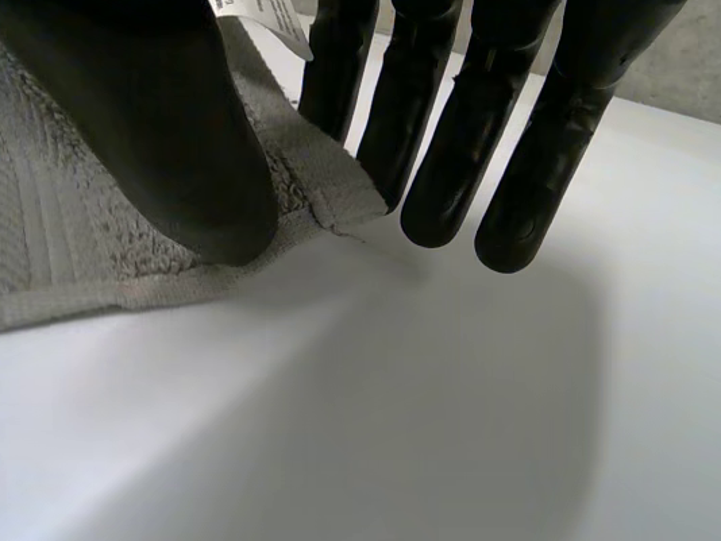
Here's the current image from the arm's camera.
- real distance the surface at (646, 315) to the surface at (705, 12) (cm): 37
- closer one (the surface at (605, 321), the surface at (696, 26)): surface at (605, 321)
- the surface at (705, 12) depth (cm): 42
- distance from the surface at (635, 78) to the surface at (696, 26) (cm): 6
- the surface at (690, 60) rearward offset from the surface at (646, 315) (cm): 25
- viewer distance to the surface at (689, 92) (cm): 44
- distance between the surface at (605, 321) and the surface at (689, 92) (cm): 37
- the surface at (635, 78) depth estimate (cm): 46
